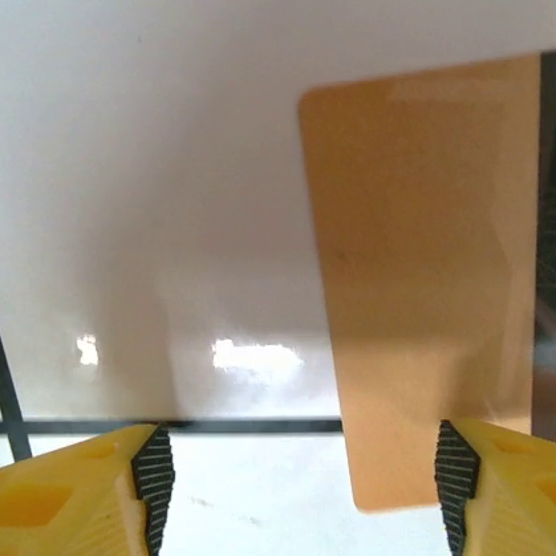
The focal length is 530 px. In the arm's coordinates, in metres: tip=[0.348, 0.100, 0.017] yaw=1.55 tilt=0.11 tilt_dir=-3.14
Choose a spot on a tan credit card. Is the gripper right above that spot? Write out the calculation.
Tan credit card: at (431, 174)
Spot straight below the gripper: (302, 421)
Error right in the picture ≈ 0.021 m
Error up in the picture ≈ 0.047 m
Picture right, in the arm's axes = (cos(yaw), sin(yaw)) = (cos(1.55), sin(1.55)) = (0.021, 1.000)
Picture up, in the arm's axes = (-sin(yaw), cos(yaw)) = (-1.000, 0.021)
Move = error right × picture right + error up × picture up = 0.021 × (0.021, 1.000) + 0.047 × (-1.000, 0.021) = (-0.047, 0.022) m
New position = tip + move = (0.348, 0.100) + (-0.047, 0.022) = (0.301, 0.122) m
Distance to move = √((-0.047)² + 0.022²) = 0.052 m
Lined up (within 0.02 m)? 0.052 ≥ 0.02, so no
